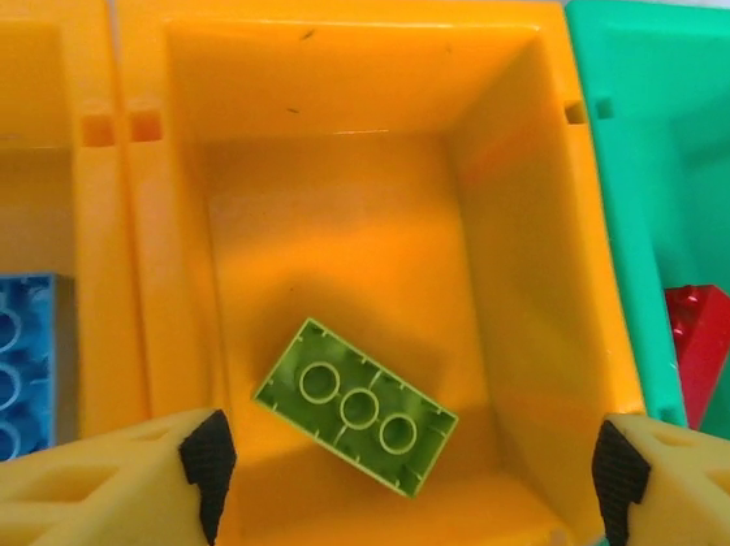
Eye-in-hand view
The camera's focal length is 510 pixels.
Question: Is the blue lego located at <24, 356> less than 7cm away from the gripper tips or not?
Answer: No.

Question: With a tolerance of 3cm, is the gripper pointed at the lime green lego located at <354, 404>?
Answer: No.

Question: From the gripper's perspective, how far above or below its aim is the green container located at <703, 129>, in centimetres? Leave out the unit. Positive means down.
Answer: -1.9

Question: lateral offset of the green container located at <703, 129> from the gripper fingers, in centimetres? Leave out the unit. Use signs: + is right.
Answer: 13.5

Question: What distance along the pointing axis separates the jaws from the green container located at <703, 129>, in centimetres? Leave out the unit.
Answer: 16.9

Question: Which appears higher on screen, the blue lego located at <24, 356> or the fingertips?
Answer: The blue lego located at <24, 356>.

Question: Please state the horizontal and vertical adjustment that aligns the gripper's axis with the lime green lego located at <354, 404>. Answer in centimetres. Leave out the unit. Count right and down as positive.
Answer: [-1.9, 4.9]

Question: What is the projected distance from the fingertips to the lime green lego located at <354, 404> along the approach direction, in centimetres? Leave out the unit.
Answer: 6.1

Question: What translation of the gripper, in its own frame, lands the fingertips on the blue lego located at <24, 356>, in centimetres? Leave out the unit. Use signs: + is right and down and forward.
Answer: [-11.2, 2.0, 4.8]

